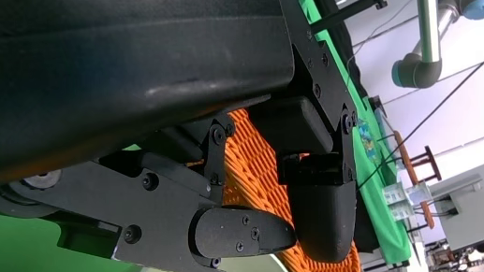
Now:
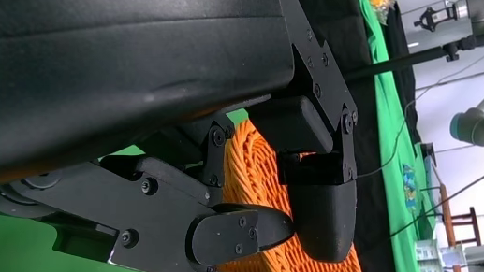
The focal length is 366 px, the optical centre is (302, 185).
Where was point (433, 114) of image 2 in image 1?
[374, 67]
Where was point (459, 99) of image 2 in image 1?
[394, 48]
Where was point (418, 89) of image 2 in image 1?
[354, 45]
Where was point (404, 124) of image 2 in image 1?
[349, 80]
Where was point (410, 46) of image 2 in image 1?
[338, 3]
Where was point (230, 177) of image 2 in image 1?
hidden
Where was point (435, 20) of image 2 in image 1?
out of view
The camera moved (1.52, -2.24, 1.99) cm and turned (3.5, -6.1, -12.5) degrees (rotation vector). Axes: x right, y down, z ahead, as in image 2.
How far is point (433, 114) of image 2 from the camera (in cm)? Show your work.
Same point in image 1: (374, 67)
Lens distortion: small
Without the rotation = (374, 67) rotated by (-3.5, 6.1, 12.5) degrees = (436, 111)
Shift in x = 436 - 433 = 3 px, too small to triangulate
Depth ≈ 188.0 cm
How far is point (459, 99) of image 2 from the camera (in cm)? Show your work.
Same point in image 1: (394, 48)
Lens distortion: small
Without the rotation = (394, 48) rotated by (-3.5, 6.1, 12.5) degrees = (460, 96)
Shift in y = 96 - 99 = -3 px, too small to triangulate
Depth ≈ 181.8 cm
